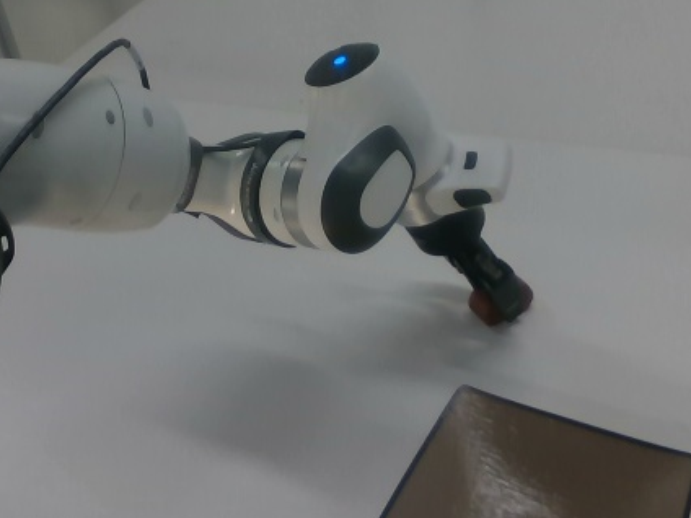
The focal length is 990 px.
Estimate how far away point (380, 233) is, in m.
0.82
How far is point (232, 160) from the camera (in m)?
0.87
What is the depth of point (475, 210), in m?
0.94
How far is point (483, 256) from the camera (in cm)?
95.1
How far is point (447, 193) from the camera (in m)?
0.88
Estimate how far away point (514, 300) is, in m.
0.96
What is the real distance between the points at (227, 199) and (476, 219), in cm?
24.5
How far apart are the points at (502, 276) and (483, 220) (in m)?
0.06
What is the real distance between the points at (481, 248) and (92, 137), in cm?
46.6
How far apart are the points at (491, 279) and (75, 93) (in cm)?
47.7
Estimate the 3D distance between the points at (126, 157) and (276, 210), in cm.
22.8
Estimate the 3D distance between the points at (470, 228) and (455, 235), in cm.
1.6
